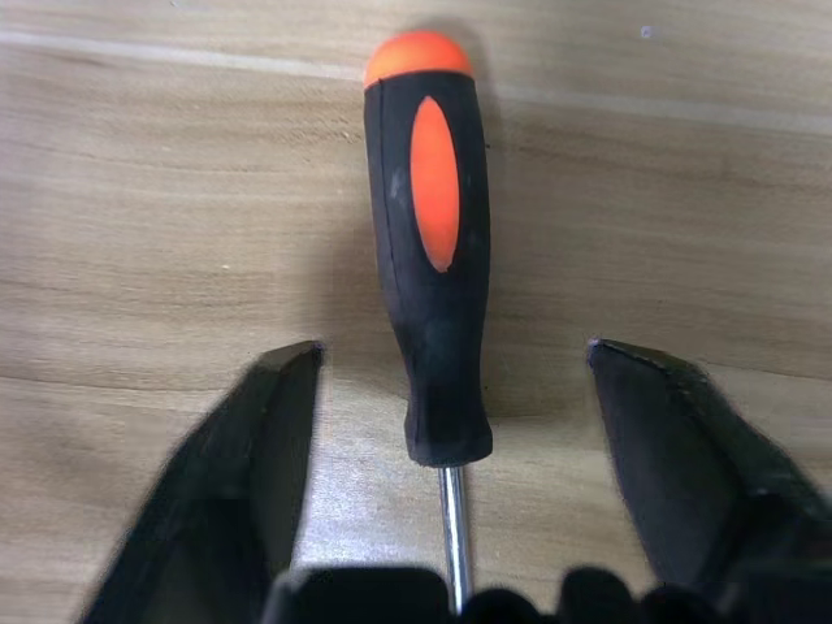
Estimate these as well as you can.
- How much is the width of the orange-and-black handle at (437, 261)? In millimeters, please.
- approximately 23 mm
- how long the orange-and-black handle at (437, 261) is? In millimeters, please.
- approximately 90 mm
